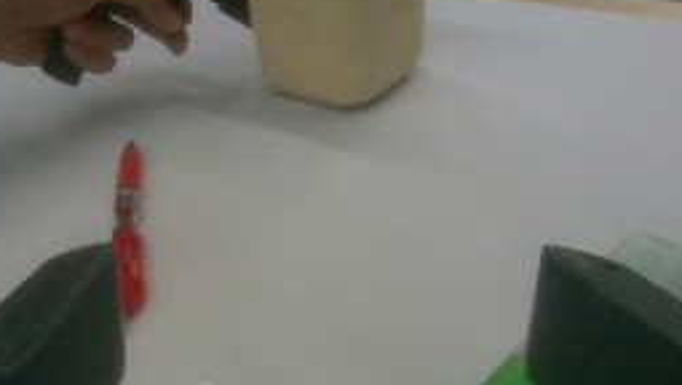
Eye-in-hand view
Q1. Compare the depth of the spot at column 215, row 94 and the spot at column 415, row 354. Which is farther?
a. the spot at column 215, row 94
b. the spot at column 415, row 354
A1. a

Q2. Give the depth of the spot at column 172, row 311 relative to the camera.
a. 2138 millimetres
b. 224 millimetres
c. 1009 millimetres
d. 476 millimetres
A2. b

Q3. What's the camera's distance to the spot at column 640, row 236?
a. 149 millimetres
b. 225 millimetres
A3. b

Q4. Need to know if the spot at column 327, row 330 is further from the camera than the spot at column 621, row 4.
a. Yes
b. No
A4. b

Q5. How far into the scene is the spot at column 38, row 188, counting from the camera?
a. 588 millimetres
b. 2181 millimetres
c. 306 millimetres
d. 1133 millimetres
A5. c

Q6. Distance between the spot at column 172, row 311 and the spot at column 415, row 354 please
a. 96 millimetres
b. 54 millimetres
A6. a

